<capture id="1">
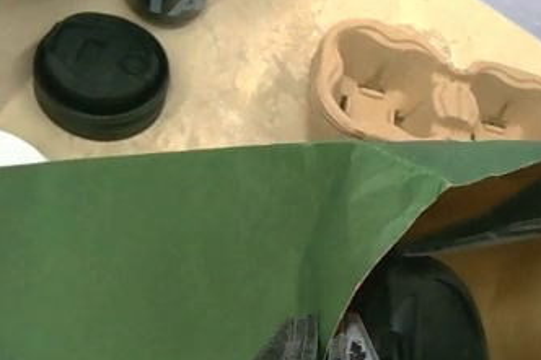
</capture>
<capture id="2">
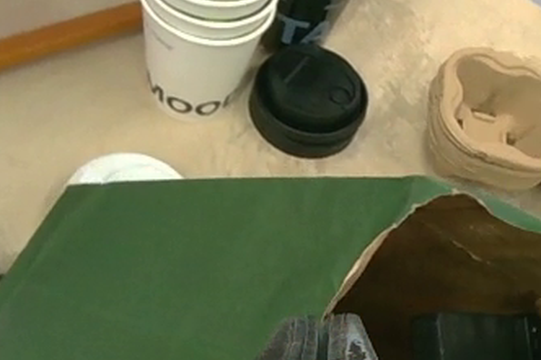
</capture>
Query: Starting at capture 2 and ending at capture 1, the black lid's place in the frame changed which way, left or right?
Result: left
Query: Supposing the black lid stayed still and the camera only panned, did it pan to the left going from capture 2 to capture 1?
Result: no
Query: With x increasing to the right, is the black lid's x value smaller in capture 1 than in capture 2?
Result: yes
